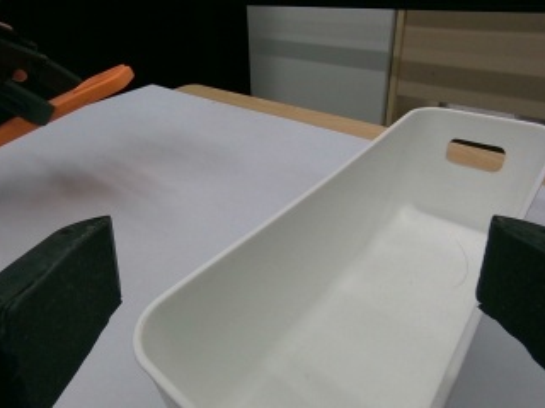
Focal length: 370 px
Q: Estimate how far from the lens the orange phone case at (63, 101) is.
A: 32.0 cm
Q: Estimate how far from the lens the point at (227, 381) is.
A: 19.2 cm
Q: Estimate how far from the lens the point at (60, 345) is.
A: 6.6 cm
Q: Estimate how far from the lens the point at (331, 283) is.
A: 25.7 cm
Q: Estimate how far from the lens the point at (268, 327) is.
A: 20.9 cm
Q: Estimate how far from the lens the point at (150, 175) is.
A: 42.3 cm
